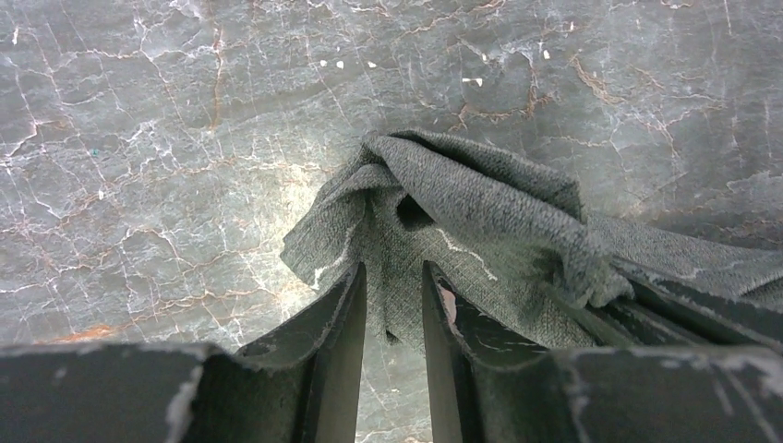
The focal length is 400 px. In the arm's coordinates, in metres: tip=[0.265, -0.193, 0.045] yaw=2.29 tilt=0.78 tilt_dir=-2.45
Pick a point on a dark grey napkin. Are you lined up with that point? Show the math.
Dark grey napkin: at (436, 197)
Where the gripper would land if lowered straight down: (390, 256)
Offset right in the picture ≈ 0.012 m
Offset up in the picture ≈ 0.029 m
Picture right, in the arm's axes = (cos(yaw), sin(yaw)) = (cos(2.29), sin(2.29)) = (-0.659, 0.752)
Picture up, in the arm's axes = (-sin(yaw), cos(yaw)) = (-0.752, -0.659)
Move = offset right × picture right + offset up × picture up = 0.012 × (-0.659, 0.752) + 0.029 × (-0.752, -0.659) = (-0.030, -0.010) m
New position = tip + move = (0.265, -0.193) + (-0.030, -0.010) = (0.235, -0.203) m
Length of the move = √((-0.030)² + (-0.010)²) = 0.032 m
Lined up (within 0.02 m)? 0.032 ≥ 0.02, so no
